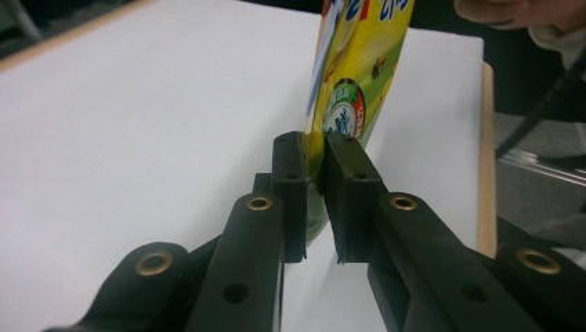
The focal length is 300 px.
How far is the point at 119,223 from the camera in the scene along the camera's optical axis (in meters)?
0.21

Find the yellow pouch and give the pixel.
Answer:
(355, 76)

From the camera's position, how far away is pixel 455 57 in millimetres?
394

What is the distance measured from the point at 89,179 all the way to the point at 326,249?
196 millimetres

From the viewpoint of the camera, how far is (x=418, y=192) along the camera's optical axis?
0.24 m

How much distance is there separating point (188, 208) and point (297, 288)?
10.0cm

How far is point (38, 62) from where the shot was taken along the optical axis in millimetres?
369

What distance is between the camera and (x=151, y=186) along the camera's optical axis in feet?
0.78

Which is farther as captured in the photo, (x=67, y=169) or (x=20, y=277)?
(x=67, y=169)

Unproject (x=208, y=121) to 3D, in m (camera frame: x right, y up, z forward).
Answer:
(-0.084, 0.044, 0.295)

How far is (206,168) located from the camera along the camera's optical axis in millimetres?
251

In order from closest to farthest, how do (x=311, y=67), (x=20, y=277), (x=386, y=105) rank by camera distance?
(x=20, y=277) < (x=386, y=105) < (x=311, y=67)

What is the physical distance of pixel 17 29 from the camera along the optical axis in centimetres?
153.1

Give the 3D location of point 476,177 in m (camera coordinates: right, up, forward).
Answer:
(0.152, -0.010, 0.248)

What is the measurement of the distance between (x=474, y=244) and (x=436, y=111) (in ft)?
0.51

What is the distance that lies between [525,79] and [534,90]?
0.07 metres

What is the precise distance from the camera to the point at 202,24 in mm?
454

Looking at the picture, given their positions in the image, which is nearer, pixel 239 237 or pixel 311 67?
pixel 239 237
